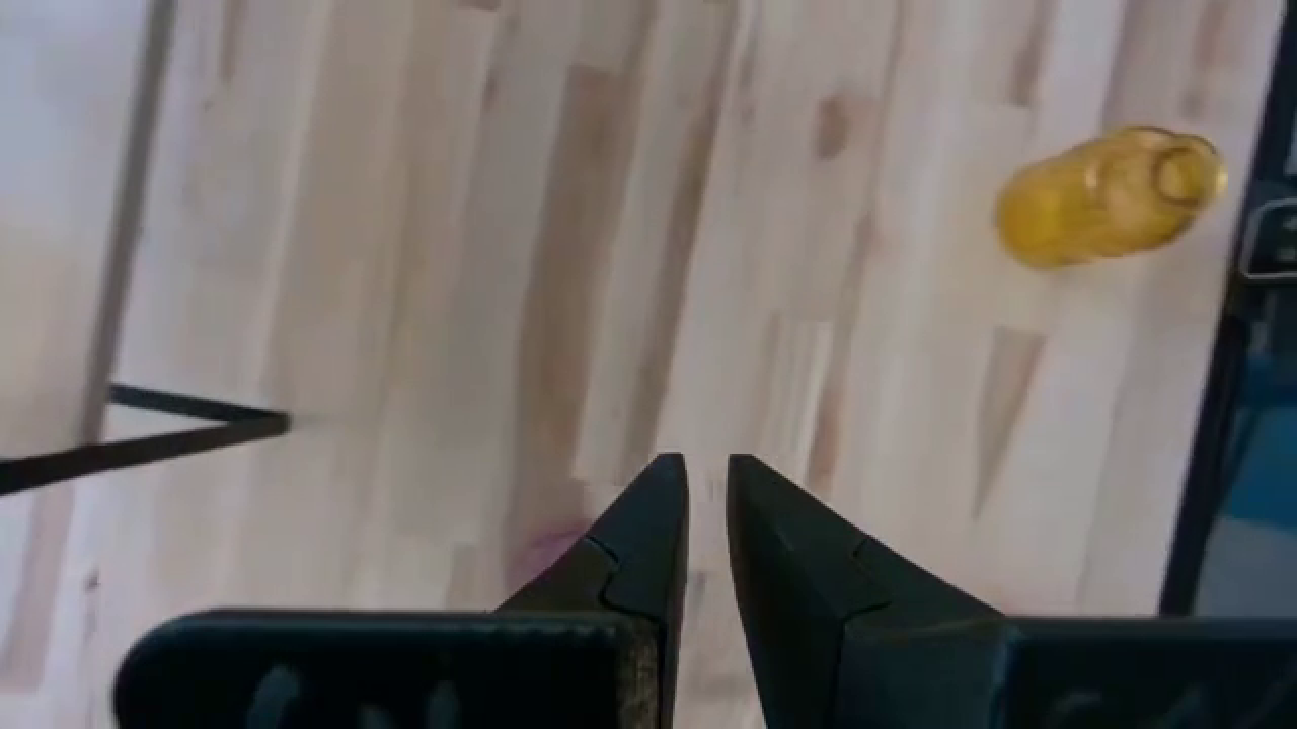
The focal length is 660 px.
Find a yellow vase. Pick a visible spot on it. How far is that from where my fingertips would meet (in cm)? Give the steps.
Where the fingertips would meet: at (713, 484), depth ≈ 11.0 cm
Yellow vase: at (1105, 201), depth ≈ 30.1 cm
Ahead = object depth - fingertip depth = 30.1 - 11.0 = 19.1 cm
Right of the fingertips ≈ 20.0 cm
Down from the fingertips ≈ -9.7 cm
Total distance = sqrt(ahead^2 + right^2 + down^2) = sqrt(19.1^2 + 20.0^2 + (-9.7)^2) = 29.3 cm
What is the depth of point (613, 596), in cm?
6.2
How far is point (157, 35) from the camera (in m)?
0.219
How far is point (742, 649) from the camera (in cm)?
38.2
